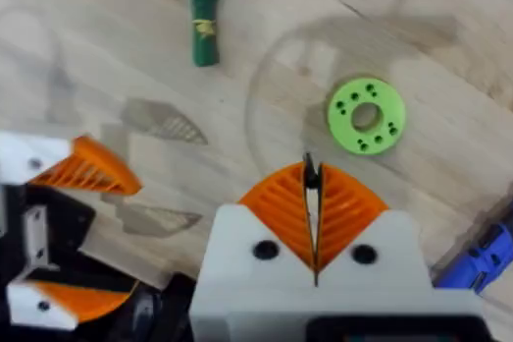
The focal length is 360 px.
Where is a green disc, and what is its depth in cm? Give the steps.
Location: (364, 92)
Endpoints: (328, 115), (405, 115)
Size in the image = 405 - 328 = 77 px
Physical size ≈ 8.9 cm
Distance from the camera = focal length × physical size / size in the image = 360 × 8.9 / 77 = 41.6 cm
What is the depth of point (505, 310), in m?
0.511
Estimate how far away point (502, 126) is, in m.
0.434
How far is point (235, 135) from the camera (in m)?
0.440
